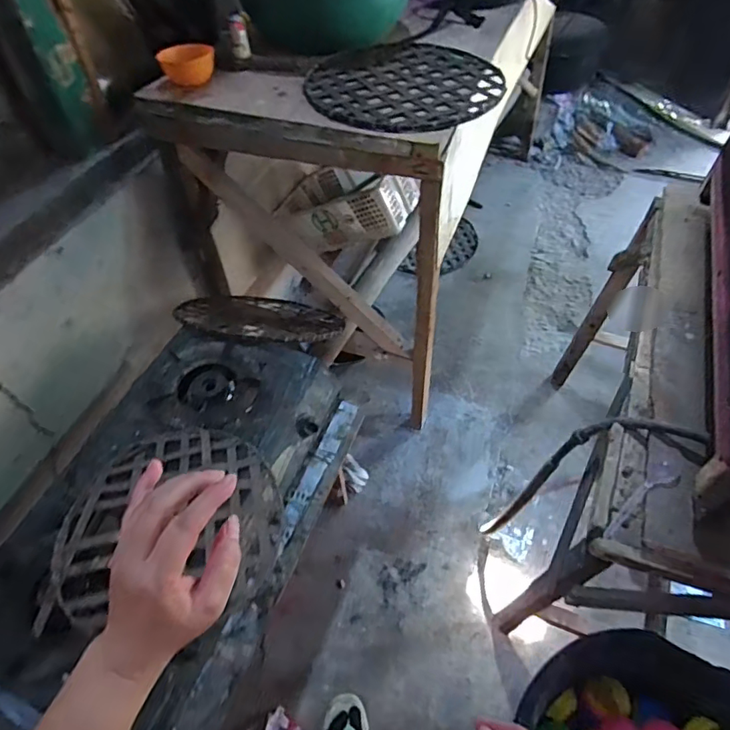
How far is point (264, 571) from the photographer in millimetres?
845

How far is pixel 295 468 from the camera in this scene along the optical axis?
99.9 centimetres

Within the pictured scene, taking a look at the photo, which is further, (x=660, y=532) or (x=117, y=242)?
(x=117, y=242)

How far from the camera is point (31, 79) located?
1.00 m

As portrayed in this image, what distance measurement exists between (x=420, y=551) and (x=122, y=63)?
142.3cm

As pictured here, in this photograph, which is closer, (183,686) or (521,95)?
(183,686)

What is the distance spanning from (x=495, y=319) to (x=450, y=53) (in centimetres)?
98.2

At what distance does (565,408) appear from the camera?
63.44 inches

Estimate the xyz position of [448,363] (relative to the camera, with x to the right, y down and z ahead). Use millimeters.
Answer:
(290, -6, 1788)

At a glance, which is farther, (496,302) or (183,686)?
(496,302)

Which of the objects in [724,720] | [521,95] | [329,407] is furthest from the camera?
[521,95]

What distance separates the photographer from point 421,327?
1.26 metres

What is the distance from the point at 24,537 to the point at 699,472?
1.06 metres

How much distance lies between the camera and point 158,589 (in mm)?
315

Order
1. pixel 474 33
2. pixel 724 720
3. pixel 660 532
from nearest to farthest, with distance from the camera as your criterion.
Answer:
pixel 660 532 < pixel 724 720 < pixel 474 33

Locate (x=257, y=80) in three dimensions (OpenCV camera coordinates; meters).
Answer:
(-0.216, -0.570, 1.029)

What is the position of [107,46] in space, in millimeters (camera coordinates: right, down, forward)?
(-592, -734, 1184)

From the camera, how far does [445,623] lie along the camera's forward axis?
1263 mm

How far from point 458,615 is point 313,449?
0.60 meters

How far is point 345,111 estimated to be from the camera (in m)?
0.95

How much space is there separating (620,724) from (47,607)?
897mm

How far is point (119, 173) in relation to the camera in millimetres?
1123

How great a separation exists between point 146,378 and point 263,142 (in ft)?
1.76
